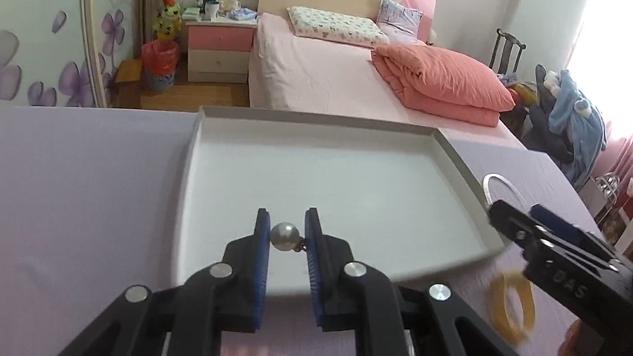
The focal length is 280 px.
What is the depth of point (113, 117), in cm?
30.6
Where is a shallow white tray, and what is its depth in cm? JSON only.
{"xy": [465, 171], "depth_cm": 30.0}
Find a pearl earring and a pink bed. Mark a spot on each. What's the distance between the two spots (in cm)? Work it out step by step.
Pearl earring: pixel (284, 236), depth ≈ 11.9 cm
Pink bed: pixel (334, 71), depth ≈ 129.5 cm
Offset in the image plane ≈ 47.1 cm
Depth offset = 129.5 - 11.9 = 117.6 cm
Distance = sqrt(offset in the image plane^2 + depth offset^2) = sqrt(47.1^2 + 117.6^2) = 126.7 cm
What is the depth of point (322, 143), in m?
0.336
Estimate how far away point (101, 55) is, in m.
1.185
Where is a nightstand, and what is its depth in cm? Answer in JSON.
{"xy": [221, 44], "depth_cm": 170.0}
